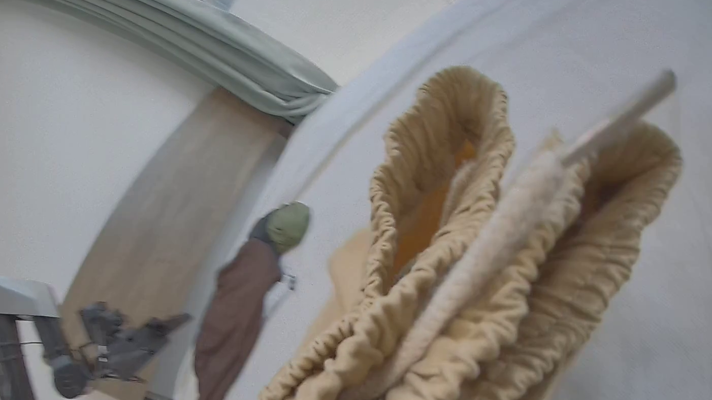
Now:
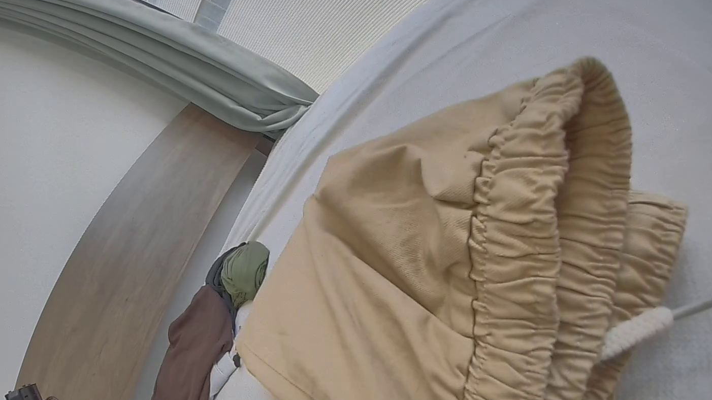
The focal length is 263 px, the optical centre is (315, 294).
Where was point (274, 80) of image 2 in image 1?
[298, 69]
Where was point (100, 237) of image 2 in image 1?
[136, 202]
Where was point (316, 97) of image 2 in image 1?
[336, 87]
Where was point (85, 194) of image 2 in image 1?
[120, 164]
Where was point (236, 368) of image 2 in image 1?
[291, 290]
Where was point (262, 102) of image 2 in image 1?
[286, 88]
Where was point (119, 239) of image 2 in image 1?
[154, 206]
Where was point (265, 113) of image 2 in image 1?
[289, 99]
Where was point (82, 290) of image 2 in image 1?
[118, 249]
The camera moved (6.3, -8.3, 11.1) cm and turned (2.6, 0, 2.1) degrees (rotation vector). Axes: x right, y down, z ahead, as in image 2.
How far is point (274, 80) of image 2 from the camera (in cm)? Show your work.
Same point in image 1: (298, 69)
Lens distortion: too large to triangulate
Depth by eye ≈ 91.9 cm
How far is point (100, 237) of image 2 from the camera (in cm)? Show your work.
Same point in image 1: (136, 202)
Lens distortion: too large to triangulate
Depth by eye ≈ 74.9 cm
